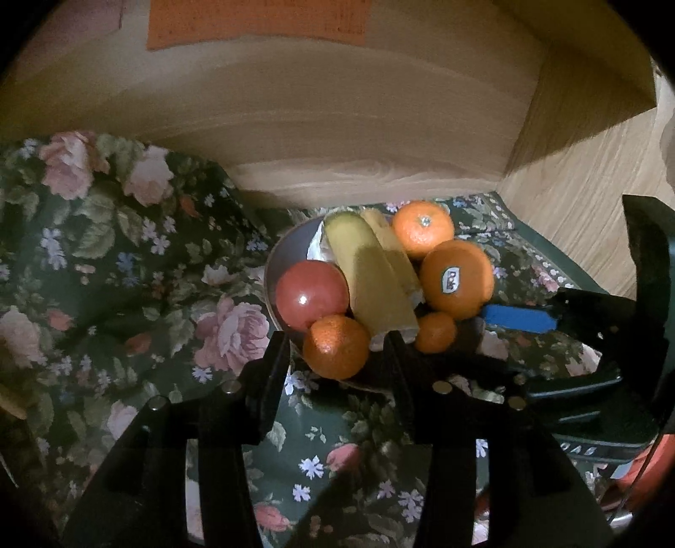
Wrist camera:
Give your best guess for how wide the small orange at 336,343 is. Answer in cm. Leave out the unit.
3.6

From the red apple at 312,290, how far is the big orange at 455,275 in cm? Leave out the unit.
10.4

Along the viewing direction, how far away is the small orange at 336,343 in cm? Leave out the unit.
13.0

